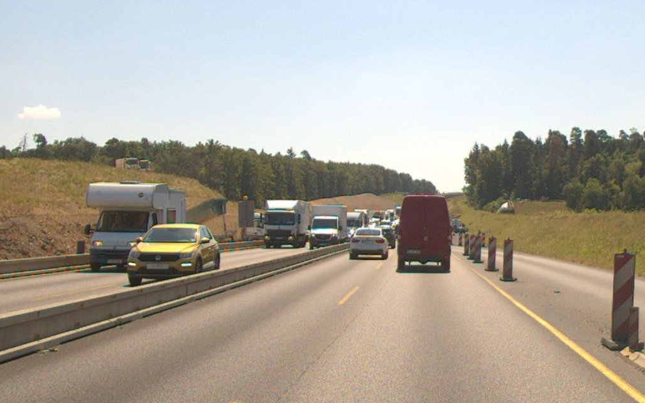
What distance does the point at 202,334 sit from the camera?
15167 mm

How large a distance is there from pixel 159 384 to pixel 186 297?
414 inches

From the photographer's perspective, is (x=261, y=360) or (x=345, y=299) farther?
(x=345, y=299)

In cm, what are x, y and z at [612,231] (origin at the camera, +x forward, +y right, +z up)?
(6464, 1873, -183)

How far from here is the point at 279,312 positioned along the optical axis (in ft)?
61.9

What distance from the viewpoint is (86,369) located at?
37.2ft

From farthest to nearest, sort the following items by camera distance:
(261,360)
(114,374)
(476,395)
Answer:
(261,360) > (114,374) > (476,395)

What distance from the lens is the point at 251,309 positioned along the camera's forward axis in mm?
19825

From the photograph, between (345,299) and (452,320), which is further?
(345,299)

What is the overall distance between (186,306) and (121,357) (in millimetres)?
7631

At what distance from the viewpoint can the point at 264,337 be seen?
47.9 ft

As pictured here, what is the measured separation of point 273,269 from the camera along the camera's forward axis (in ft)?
106

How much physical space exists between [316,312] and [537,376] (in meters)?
8.53

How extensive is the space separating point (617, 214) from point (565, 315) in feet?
185

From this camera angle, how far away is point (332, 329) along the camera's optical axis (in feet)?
51.1

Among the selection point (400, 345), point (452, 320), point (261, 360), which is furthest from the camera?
point (452, 320)

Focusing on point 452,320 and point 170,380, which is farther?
point 452,320

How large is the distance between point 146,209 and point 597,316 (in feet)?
72.5

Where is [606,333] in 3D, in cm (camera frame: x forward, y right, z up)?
(1492, 424, -189)

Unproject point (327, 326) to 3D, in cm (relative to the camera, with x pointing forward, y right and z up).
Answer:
(1618, 8, -187)

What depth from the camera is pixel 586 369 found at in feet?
36.2

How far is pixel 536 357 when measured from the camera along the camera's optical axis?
1217 centimetres

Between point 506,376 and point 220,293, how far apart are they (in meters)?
14.1
